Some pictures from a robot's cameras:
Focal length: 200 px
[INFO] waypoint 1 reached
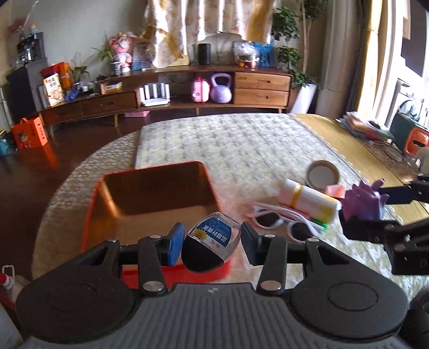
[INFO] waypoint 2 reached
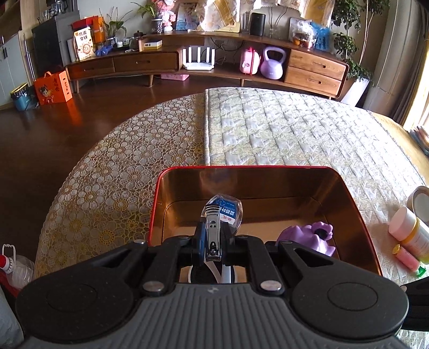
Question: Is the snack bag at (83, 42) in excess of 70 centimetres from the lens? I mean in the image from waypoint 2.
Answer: yes

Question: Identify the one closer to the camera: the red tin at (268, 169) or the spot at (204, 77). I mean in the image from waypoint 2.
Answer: the red tin at (268, 169)

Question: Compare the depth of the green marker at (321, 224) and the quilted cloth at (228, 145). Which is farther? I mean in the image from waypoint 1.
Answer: the quilted cloth

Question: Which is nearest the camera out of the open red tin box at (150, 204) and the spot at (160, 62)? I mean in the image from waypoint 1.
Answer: the open red tin box at (150, 204)

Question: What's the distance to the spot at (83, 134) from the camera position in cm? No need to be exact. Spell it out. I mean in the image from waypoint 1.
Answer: one hundred sixty-three centimetres

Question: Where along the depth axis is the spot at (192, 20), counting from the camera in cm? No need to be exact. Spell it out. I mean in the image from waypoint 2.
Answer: one hundred twenty-nine centimetres

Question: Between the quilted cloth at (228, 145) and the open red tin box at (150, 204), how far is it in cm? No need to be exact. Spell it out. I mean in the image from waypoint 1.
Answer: twenty-five centimetres

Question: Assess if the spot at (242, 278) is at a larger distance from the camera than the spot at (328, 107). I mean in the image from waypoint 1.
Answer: no

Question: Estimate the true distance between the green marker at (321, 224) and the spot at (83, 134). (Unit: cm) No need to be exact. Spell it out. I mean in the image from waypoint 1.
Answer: two hundred three centimetres

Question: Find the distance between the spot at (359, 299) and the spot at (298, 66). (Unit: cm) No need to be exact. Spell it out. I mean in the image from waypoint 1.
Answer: two hundred three centimetres

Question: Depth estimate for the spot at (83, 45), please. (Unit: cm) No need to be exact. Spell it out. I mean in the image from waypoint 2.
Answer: one hundred twenty-five centimetres

